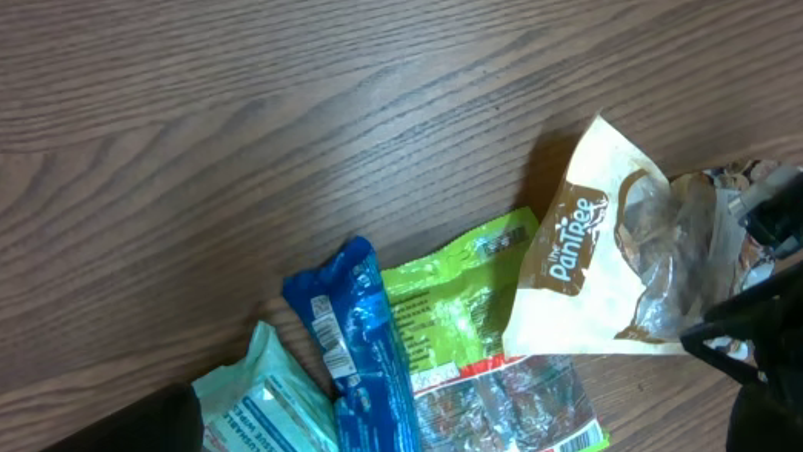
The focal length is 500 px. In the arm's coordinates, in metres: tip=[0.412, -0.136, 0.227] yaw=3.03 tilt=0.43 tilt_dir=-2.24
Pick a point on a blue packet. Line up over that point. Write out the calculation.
Blue packet: pixel (334, 294)
Going straight down, the gripper lands at: (373, 260)
Gap right in the image ≈ -0.022 m
Gap up in the image ≈ -0.018 m
Image right, in the arm's axes = (cos(yaw), sin(yaw)) = (cos(3.03), sin(3.03)) = (-0.994, 0.111)
Image up, in the arm's axes = (-sin(yaw), cos(yaw)) = (-0.111, -0.994)
Move = gap right * image right + gap up * image up = -0.022 * (-0.994, 0.111) + (-0.018) * (-0.111, -0.994) = (0.024, 0.015) m
Target = tip + move = (0.412, -0.136) + (0.024, 0.015) = (0.436, -0.121) m
Distance to move = sqrt(0.024^2 + 0.015^2) = 0.028 m
Lined up already (within 0.02 m)? 0.028 >= 0.02, so no
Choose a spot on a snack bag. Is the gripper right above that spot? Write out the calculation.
Snack bag: pixel (268, 434)
Going straight down, the gripper lands at: (373, 260)
Gap right in the image ≈ -0.060 m
Gap up in the image ≈ -0.096 m
Image right, in the arm's axes = (cos(yaw), sin(yaw)) = (cos(3.03), sin(3.03)) = (-0.994, 0.111)
Image up, in the arm's axes = (-sin(yaw), cos(yaw)) = (-0.111, -0.994)
Move = gap right * image right + gap up * image up = -0.060 * (-0.994, 0.111) + (-0.096) * (-0.111, -0.994) = (0.070, 0.089) m
Target = tip + move = (0.412, -0.136) + (0.070, 0.089) = (0.482, -0.047) m
Distance to move = sqrt(0.070^2 + 0.089^2) = 0.113 m
Lined up (within 0.02 m)? 0.113 >= 0.02, so no
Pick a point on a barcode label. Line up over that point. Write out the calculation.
Barcode label: pixel (586, 438)
Going straight down, the gripper lands at: (373, 260)
Gap right in the image ≈ 0.144 m
Gap up in the image ≈ -0.127 m
Image right, in the arm's axes = (cos(yaw), sin(yaw)) = (cos(3.03), sin(3.03)) = (-0.994, 0.111)
Image up, in the arm's axes = (-sin(yaw), cos(yaw)) = (-0.111, -0.994)
Move = gap right * image right + gap up * image up = 0.144 * (-0.994, 0.111) + (-0.127) * (-0.111, -0.994) = (-0.129, 0.142) m
Target = tip + move = (0.412, -0.136) + (-0.129, 0.142) = (0.283, 0.006) m
Distance to move = sqrt((-0.129)^2 + 0.142^2) = 0.192 m
Lined up already (within 0.02 m)? 0.192 >= 0.02, so no
